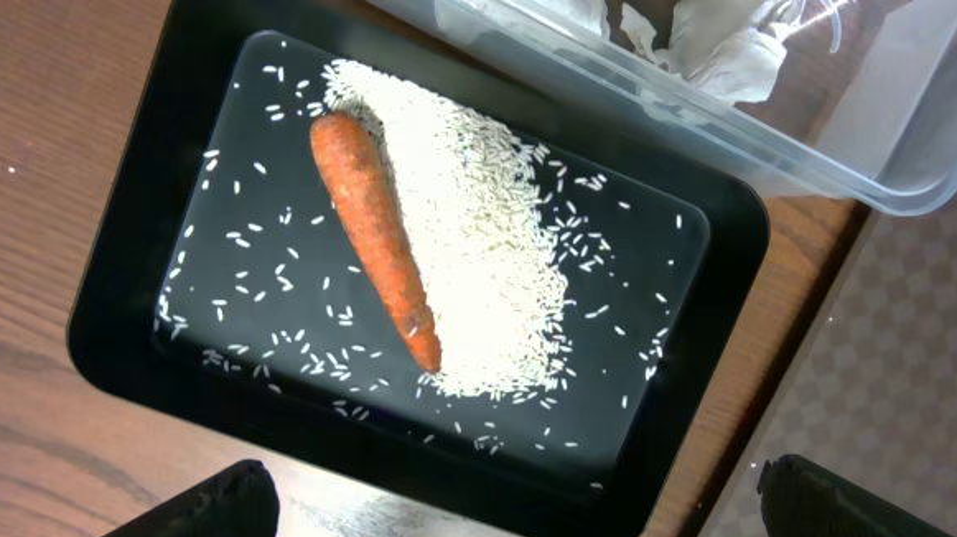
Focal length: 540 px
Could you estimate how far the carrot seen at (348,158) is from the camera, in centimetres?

In camera coordinates, the carrot seen at (348,158) has a depth of 23.6 centimetres.

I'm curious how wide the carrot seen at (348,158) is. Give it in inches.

To fit around the carrot seen at (348,158), the fingers should spread 0.9 inches.

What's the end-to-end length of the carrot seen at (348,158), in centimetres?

Tip to tip, the carrot seen at (348,158) measures about 12.7 centimetres.

